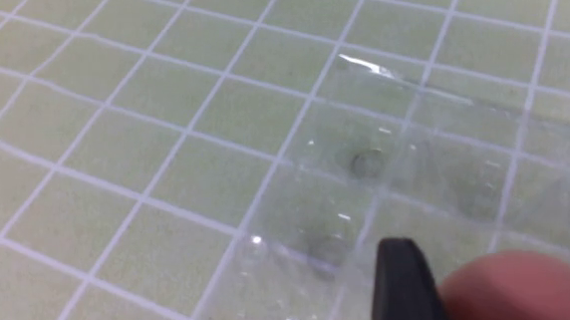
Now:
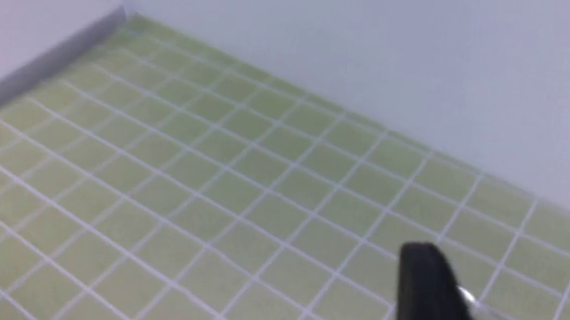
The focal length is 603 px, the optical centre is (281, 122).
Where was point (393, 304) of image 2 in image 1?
[308, 96]
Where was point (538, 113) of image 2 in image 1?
out of view
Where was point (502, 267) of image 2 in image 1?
[451, 20]
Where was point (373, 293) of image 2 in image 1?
[279, 88]
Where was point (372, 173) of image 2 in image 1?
out of view
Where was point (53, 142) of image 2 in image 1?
out of view
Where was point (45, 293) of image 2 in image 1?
out of view
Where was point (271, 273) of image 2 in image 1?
[131, 93]
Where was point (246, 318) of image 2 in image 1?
[100, 160]
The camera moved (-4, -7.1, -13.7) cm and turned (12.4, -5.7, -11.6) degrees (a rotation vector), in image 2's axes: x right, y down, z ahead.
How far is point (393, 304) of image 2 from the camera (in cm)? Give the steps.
In image 1: (308, 96)
Lens distortion: small
Corrected for the turn = (308, 96) rotated by (-12.4, 5.7, 11.6) degrees = (361, 240)
Parallax in y = 240 - 304 = -64 px
Pixels from centre = 240 - 122 = 118 px
Depth = (focal length * move down - pixels from centre * move ahead) / parallax = (603 * (-7.1) - 118 * (-13.7)) / (-64) = (-4281.3 - (-1616.6)) / (-64) = -2664.7 / (-64) = 41.6 cm
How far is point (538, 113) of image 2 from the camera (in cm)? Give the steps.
In image 1: out of view, so can't triangulate
Depth by eye ~ 46.5 cm
